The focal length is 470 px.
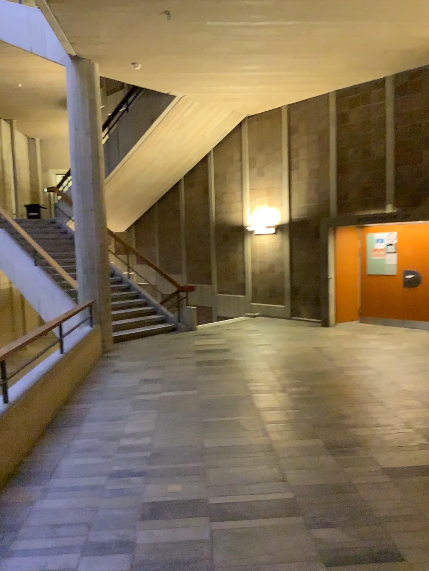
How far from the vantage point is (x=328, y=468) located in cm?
359

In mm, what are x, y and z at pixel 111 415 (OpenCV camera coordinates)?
(-1034, 1379, 4809)

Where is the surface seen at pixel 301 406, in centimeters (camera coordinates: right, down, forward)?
(89, 128, 476)

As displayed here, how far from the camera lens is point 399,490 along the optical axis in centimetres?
325

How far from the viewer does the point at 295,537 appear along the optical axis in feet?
9.22

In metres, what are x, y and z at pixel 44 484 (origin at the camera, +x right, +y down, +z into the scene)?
(-1.24, 1.51, 3.49)

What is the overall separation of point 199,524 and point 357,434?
5.91 ft

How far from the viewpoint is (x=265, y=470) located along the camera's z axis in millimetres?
3604

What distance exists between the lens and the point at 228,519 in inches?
118

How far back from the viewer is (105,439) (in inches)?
167

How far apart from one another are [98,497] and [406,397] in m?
3.08

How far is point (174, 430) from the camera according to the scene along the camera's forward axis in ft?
14.5

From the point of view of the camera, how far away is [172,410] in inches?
193

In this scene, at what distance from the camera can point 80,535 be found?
289 centimetres
